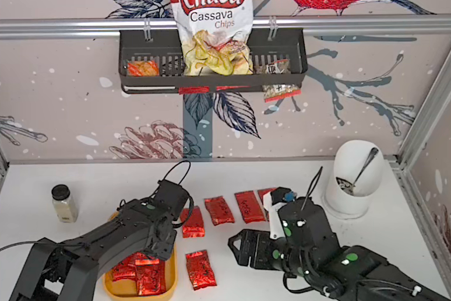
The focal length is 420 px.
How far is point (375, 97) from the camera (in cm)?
114.9
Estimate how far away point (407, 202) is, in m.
1.139
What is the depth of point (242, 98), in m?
1.146
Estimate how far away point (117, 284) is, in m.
0.970
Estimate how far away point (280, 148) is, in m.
1.254
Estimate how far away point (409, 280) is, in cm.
55.0
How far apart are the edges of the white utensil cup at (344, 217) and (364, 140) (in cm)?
20.1
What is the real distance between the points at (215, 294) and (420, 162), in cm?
74.5
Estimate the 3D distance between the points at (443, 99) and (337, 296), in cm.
77.4
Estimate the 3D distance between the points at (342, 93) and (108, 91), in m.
0.628
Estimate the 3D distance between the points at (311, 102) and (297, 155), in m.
0.172
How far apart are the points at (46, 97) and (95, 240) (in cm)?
64.6
